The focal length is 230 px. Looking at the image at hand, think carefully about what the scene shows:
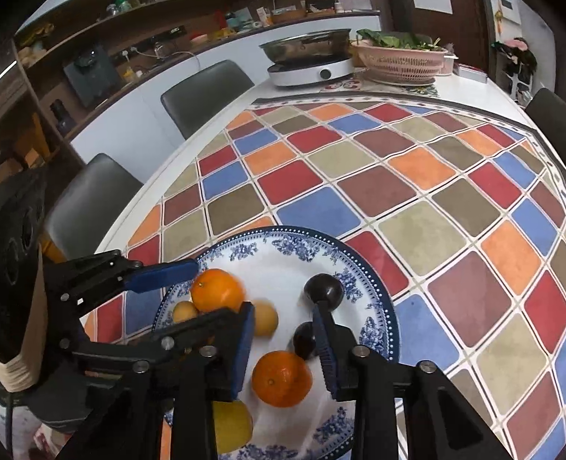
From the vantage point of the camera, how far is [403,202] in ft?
0.705

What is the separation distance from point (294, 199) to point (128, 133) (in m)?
0.920

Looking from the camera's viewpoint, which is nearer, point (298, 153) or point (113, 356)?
point (113, 356)

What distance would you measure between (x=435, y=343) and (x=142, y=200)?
0.496 meters

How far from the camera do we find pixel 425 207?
20.3 cm

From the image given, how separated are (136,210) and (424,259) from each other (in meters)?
0.461

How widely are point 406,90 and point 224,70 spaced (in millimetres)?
676

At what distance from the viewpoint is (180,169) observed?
0.413m

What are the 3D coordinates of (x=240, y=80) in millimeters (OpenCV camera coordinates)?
(-167, -603, 765)

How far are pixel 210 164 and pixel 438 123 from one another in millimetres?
404

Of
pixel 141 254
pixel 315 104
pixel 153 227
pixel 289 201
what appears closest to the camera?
pixel 289 201

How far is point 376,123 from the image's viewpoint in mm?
324

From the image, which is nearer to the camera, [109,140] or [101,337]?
[101,337]

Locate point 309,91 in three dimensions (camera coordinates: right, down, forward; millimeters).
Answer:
(66, -354, 505)

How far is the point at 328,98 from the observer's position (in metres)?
0.441

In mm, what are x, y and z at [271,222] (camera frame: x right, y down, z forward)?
(-12, -8, 248)

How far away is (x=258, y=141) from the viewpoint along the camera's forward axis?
1.256 ft

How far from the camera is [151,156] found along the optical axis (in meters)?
0.890

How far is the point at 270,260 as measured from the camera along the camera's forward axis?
208 millimetres

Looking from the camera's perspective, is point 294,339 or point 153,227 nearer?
point 294,339

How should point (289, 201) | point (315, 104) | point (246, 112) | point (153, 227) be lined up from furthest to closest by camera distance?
point (246, 112) > point (315, 104) > point (153, 227) > point (289, 201)

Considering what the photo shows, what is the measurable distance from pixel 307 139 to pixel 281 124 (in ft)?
0.316

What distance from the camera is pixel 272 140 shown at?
0.368 metres
